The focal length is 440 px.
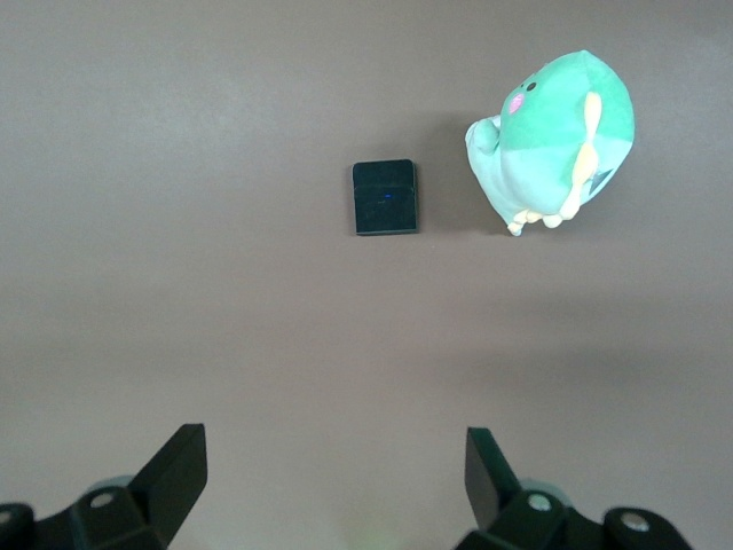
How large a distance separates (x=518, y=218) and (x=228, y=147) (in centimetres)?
34.1

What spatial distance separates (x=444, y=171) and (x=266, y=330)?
295 millimetres

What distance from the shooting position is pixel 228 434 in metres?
0.594

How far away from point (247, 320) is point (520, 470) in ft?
1.337

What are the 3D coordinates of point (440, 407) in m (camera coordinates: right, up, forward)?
(0.092, -0.169, 0.572)

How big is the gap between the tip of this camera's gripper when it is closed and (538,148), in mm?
288

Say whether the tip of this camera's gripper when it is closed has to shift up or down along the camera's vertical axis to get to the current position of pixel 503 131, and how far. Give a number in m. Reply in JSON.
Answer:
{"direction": "up", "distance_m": 0.186}

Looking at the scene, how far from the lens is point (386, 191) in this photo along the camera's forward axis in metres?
0.511

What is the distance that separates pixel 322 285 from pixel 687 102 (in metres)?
0.466

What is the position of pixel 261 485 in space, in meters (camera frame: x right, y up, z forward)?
(-0.148, -0.287, 0.606)

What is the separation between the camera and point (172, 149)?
526 millimetres

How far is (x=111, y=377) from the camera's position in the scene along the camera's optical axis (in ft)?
1.921

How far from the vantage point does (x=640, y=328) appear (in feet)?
1.772

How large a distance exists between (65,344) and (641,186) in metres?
0.746

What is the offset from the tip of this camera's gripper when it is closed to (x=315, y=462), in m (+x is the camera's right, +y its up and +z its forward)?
(-0.062, -0.190, 0.431)

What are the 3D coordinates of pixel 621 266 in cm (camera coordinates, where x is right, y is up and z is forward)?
(30.2, 1.2, 52.8)

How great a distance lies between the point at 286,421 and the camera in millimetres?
586

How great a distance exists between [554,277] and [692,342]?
0.625ft

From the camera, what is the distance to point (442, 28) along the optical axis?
48.8 centimetres

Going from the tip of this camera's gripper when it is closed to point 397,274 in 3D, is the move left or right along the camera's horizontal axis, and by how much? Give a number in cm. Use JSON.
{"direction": "right", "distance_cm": 4.6}

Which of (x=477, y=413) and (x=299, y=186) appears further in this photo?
(x=477, y=413)

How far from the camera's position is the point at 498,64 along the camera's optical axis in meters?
0.493

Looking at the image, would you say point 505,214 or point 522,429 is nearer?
point 505,214

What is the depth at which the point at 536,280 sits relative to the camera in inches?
21.09

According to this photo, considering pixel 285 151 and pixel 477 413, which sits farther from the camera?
pixel 477 413
